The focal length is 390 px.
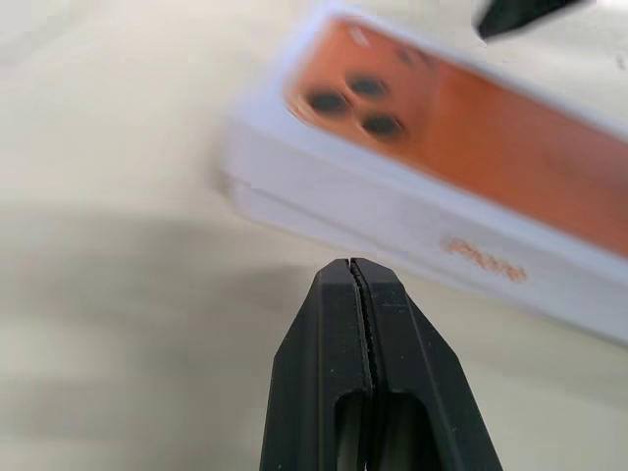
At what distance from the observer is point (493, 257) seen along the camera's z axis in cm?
12.5

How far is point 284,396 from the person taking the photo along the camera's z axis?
0.059m

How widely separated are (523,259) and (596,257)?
20 mm

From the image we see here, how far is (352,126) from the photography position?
0.121 metres

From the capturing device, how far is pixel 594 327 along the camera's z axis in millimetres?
145

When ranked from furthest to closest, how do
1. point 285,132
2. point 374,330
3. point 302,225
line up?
point 302,225 → point 285,132 → point 374,330

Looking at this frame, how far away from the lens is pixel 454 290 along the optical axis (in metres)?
0.145

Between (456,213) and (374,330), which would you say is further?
(456,213)

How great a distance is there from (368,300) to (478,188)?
67 millimetres

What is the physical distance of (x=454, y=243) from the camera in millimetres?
125

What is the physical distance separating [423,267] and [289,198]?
0.179 ft

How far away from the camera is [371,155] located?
11.6 cm

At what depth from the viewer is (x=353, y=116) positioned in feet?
0.405

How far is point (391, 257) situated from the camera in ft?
0.467

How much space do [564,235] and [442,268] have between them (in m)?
0.039

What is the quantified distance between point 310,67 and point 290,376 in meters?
0.108

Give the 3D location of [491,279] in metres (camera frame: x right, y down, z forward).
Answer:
(0.062, 0.015, 0.136)

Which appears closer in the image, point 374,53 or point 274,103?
point 274,103

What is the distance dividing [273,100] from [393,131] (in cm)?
3.9

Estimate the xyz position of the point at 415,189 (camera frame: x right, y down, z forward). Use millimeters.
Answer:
(30, -14, 114)

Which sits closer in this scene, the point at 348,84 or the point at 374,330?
the point at 374,330

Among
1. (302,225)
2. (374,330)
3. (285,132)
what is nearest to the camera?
(374,330)

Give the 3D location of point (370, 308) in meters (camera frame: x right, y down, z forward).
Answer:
(0.010, 0.013, 0.070)
